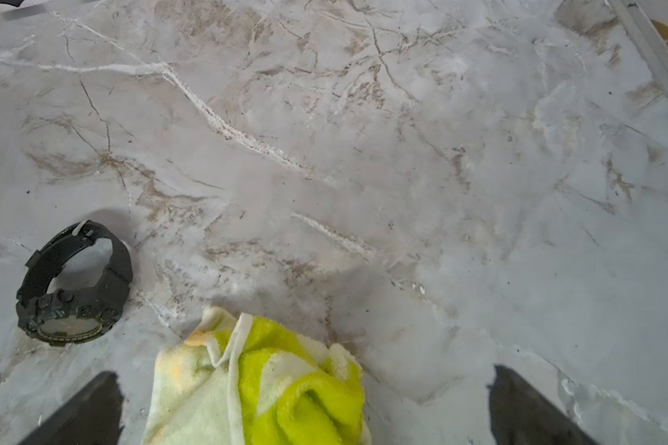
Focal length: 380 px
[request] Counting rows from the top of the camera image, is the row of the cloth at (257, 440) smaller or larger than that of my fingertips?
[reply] The row number is larger for the cloth at (257, 440).
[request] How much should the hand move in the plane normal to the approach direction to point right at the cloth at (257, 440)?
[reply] To center the cloth at (257, 440) on the tool axis, the gripper moves 2.4 cm left and 9.4 cm down.
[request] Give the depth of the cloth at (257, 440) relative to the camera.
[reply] Roughly 17.6 cm from the viewpoint.
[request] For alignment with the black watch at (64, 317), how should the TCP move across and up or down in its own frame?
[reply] The gripper should go 15.8 cm left and 9.6 cm down.
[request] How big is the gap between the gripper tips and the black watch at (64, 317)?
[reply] Looks like 21.7 cm.
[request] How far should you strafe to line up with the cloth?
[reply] Estimate: 2.4 cm left.
